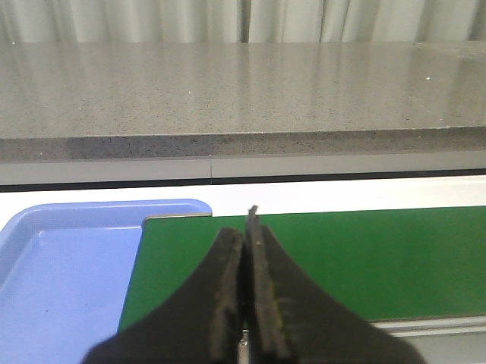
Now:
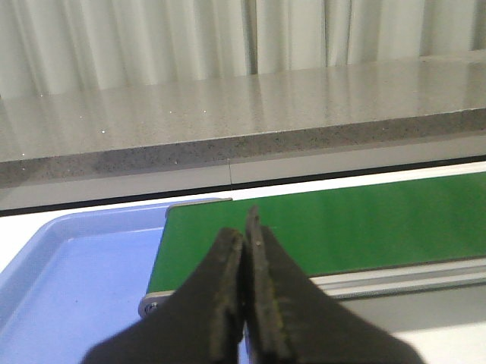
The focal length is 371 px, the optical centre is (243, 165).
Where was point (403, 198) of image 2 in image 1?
[380, 233]
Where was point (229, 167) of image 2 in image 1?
[211, 162]
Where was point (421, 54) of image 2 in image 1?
[417, 39]
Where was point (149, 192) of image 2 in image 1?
[127, 180]
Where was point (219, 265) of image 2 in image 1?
on the gripper
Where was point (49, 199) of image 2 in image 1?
[20, 180]
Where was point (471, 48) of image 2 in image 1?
[468, 38]
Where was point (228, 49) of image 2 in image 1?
[220, 12]
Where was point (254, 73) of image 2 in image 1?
[245, 40]
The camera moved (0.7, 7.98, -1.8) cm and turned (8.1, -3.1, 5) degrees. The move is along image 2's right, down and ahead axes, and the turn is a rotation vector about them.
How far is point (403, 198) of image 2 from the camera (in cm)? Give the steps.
Same point in image 1: (380, 233)
Lens distortion: small
With the camera's turn undone = (380, 233) rotated by (-8.1, 3.1, -5) degrees = (417, 277)
Disparity in y = 277 − 198 = 79 px
Pixels from centre = 277 − 165 = 112 px
Depth = (focal length × move down − pixels from centre × move ahead) / disparity = (371 × 7.98 − 112 × (-1.8)) / 79 = (2960.58 − (-201.6)) / 79 = 3162.18 / 79 = 40.0 cm
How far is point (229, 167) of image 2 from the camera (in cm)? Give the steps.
Same point in image 1: (211, 162)
Lens distortion: small
With the camera's turn undone = (211, 162) rotated by (-8.1, 3.1, -5) degrees = (233, 217)
Disparity in y = 217 − 167 = 50 px
Pixels from centre = 217 − 165 = 52 px
Depth = (focal length × move down − pixels from centre × move ahead) / disparity = (371 × 7.98 − 52 × (-1.8)) / 50 = (2960.58 − (-93.6)) / 50 = 3054.18 / 50 = 61.1 cm
